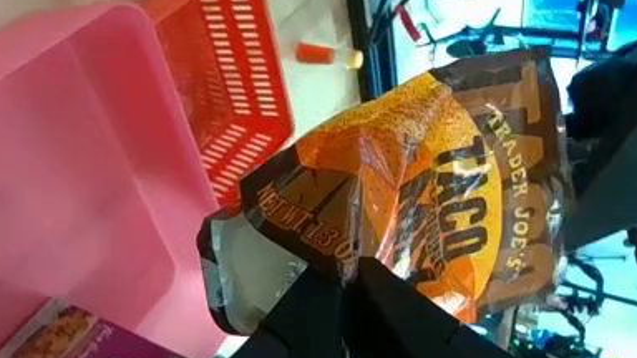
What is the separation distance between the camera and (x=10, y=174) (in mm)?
296

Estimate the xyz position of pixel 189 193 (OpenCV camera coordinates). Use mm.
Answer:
(-87, 10, 363)

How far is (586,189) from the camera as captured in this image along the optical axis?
18.2 centimetres

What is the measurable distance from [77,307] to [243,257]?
29.2 centimetres

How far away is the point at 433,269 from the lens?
129mm

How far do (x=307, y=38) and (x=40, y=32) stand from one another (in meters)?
0.326

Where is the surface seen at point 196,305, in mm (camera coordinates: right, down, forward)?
(-106, 110, 464)

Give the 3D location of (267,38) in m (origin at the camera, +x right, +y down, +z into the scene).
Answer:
(-0.037, -0.102, 0.396)

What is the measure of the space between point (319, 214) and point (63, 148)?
26.6 cm

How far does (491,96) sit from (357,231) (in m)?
0.060

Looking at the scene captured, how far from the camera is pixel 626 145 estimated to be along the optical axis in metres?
0.186

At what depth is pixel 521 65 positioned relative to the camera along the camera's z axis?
145mm

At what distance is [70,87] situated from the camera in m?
0.319

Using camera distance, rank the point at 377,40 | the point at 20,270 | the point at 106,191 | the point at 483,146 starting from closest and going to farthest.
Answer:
the point at 483,146 → the point at 20,270 → the point at 106,191 → the point at 377,40

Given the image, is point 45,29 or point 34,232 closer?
point 45,29

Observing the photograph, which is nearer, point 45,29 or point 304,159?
point 304,159

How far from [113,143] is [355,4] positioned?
0.344m

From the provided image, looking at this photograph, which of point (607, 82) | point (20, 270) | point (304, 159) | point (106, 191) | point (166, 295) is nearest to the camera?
point (304, 159)

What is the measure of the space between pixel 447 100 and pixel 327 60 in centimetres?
41.7

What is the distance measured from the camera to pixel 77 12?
10.43 inches

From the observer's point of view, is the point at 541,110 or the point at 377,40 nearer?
the point at 541,110

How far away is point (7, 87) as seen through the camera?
11.20 inches

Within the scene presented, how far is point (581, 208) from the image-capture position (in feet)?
0.595
